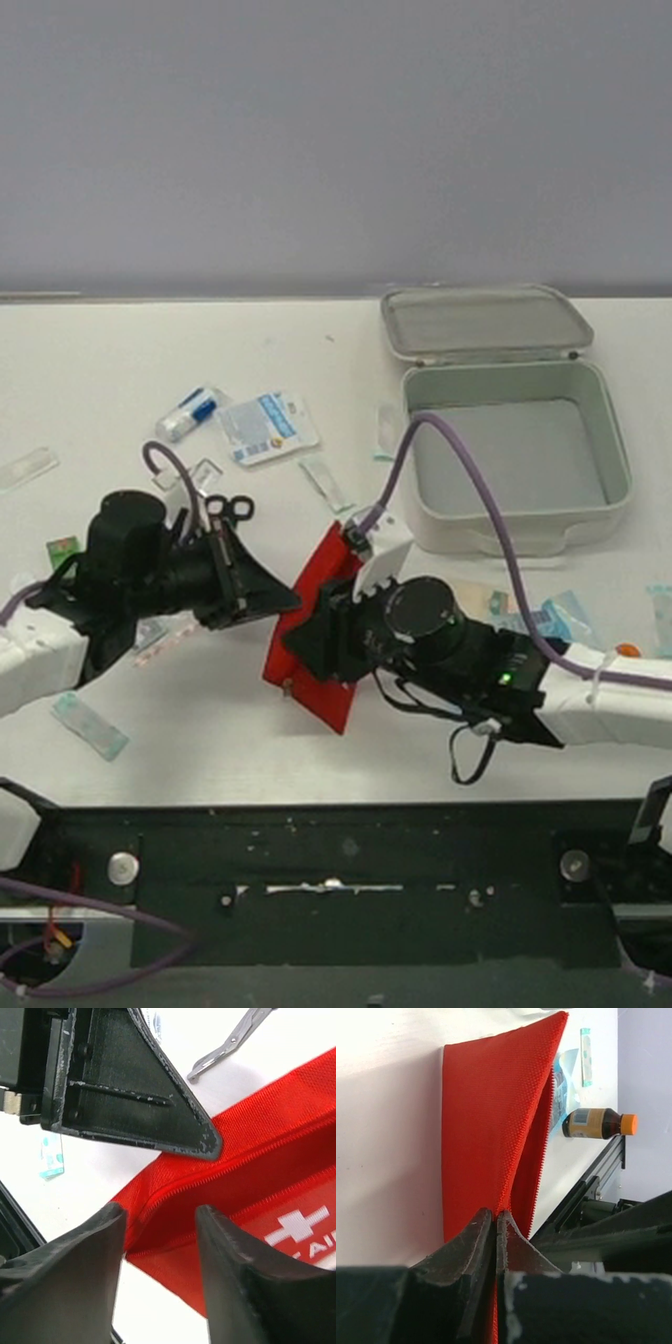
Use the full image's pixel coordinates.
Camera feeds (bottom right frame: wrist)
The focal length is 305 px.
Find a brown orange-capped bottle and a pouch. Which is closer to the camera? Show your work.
Brown orange-capped bottle: pixel (598, 1124), depth ≈ 42.0 cm
Pouch: pixel (493, 1120), depth ≈ 15.6 cm
Comparison: 15.6 < 42.0
Closer: pouch
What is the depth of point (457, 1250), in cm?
9.1
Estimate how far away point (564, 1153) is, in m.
0.471
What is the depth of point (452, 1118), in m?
0.216
